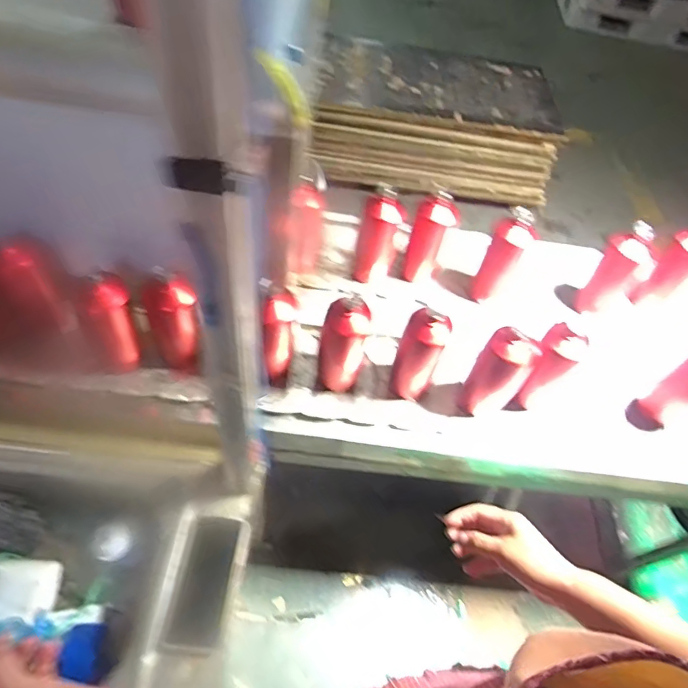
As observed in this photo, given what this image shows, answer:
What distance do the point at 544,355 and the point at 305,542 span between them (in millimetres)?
860

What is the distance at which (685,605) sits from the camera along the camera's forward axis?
1.51m

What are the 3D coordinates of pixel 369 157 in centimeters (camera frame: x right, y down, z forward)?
(10.5, -77.0, 208.8)

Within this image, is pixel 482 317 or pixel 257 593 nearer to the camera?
pixel 482 317

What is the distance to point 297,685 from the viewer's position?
3.989 feet

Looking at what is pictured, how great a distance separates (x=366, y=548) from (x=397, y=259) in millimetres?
773

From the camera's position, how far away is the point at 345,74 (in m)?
2.17

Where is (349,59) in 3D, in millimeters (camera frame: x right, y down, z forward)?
(25, -1227, 2182)

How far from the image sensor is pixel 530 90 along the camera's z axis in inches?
90.75

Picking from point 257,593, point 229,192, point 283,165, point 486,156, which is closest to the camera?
point 229,192

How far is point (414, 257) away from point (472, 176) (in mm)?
1390

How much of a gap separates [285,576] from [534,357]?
2.944 feet

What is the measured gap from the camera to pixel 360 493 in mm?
1354

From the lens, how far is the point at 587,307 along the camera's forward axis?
41.13 inches

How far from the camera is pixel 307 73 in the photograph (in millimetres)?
737

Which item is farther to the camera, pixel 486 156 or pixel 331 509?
pixel 486 156

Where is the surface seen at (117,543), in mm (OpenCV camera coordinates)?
(-352, 310, 787)

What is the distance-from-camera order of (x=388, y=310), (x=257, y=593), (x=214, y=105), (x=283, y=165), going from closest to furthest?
(x=214, y=105), (x=283, y=165), (x=388, y=310), (x=257, y=593)

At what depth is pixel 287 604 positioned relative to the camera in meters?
1.27

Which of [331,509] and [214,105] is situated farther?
[331,509]

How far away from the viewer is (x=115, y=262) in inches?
33.31

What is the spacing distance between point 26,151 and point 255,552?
3.348 feet

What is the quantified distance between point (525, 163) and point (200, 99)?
214.2 centimetres
